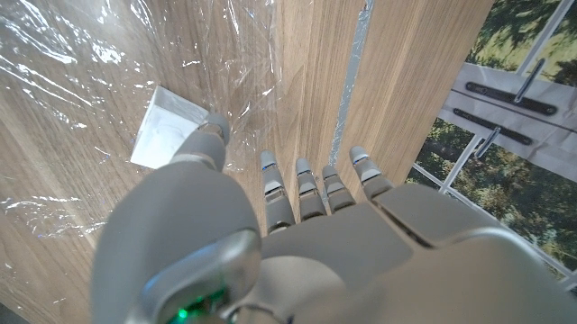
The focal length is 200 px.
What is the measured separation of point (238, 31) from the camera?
0.659 feet

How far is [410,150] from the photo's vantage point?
0.46 metres

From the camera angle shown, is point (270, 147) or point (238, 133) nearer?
point (238, 133)

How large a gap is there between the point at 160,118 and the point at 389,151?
16.26 inches

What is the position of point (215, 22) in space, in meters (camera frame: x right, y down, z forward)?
(-0.065, -0.125, 0.190)

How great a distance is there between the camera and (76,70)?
0.550 ft

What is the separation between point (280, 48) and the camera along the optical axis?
226mm

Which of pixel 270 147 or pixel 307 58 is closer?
pixel 307 58

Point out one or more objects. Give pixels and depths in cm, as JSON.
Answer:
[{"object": "stretched wrap", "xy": [81, 62], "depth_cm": 16.6}, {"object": "white block", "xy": [167, 135], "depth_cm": 17.3}]

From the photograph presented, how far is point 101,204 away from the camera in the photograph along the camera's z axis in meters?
0.23

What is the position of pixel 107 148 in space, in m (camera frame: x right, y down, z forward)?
(-0.181, -0.018, 0.206)

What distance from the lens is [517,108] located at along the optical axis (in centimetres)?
32.2

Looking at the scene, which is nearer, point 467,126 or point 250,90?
point 250,90

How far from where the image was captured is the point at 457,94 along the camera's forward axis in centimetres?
39.2

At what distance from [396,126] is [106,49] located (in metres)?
0.43

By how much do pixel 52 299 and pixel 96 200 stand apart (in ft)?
0.55

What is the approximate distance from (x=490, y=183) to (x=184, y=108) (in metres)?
0.51

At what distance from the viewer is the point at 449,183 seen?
0.43m
